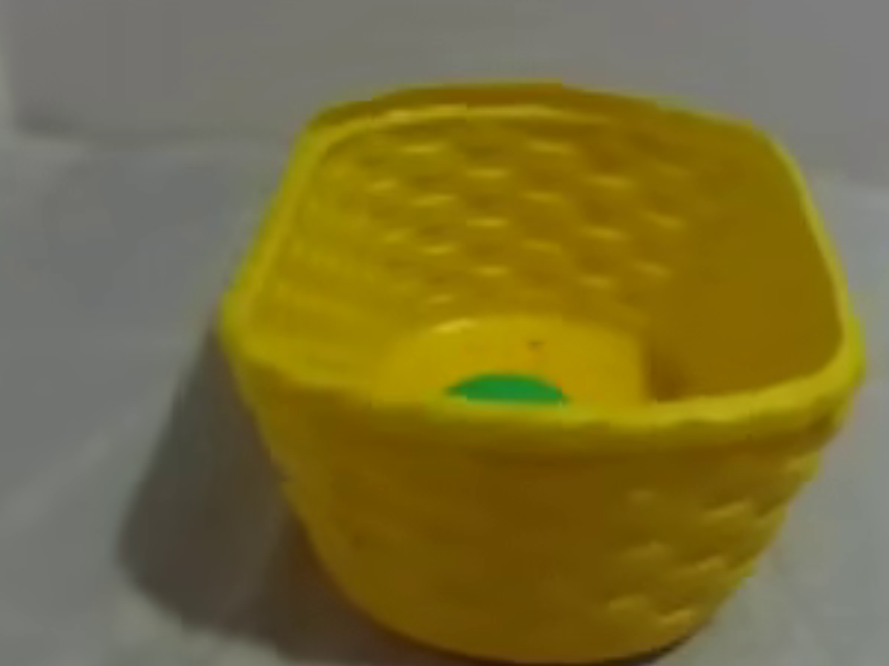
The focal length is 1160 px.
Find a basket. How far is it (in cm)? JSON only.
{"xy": [545, 447], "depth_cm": 29.1}
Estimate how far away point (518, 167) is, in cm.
48.6
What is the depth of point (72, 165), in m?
0.68
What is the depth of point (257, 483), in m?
0.45
